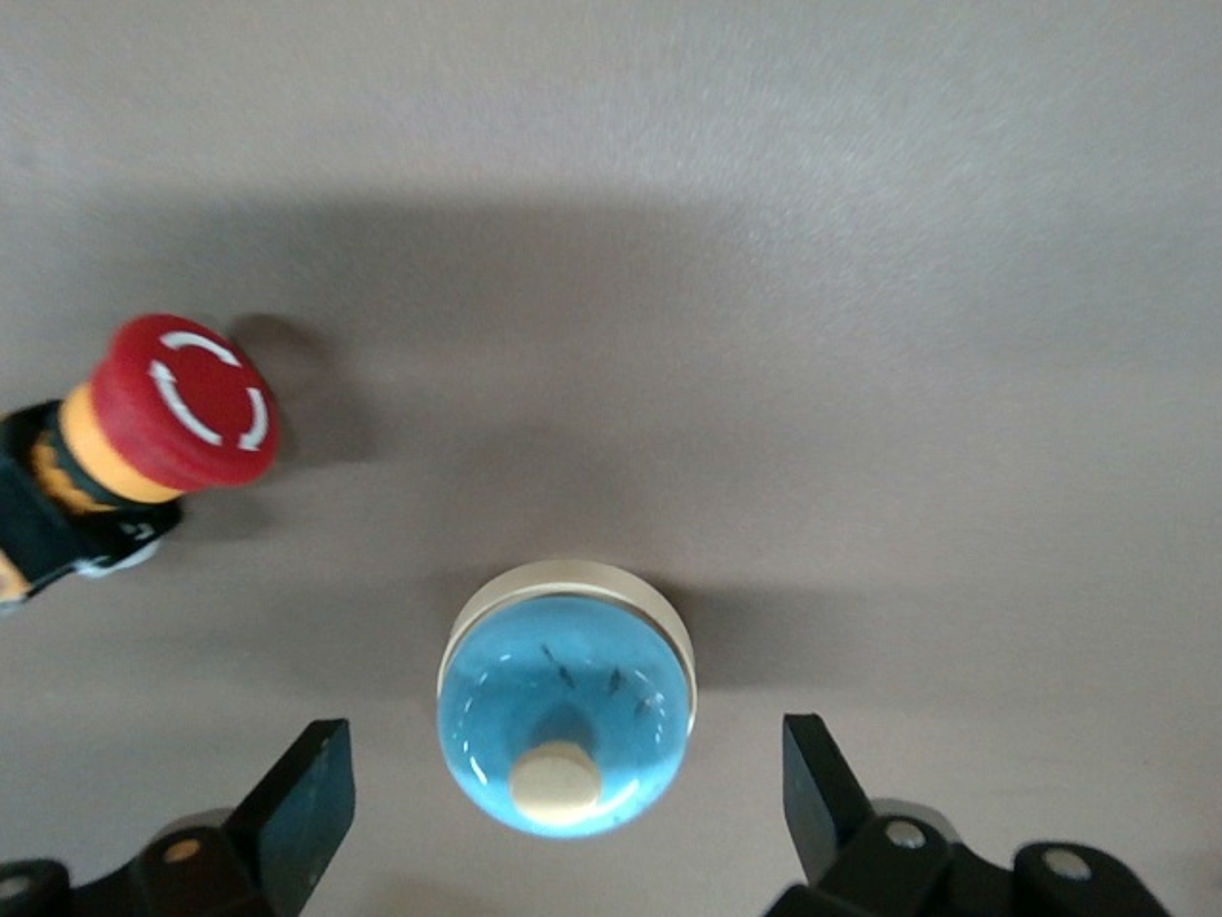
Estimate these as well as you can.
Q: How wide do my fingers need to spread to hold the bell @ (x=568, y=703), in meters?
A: About 0.058 meters.
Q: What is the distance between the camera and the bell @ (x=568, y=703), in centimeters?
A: Around 15.5 centimeters.
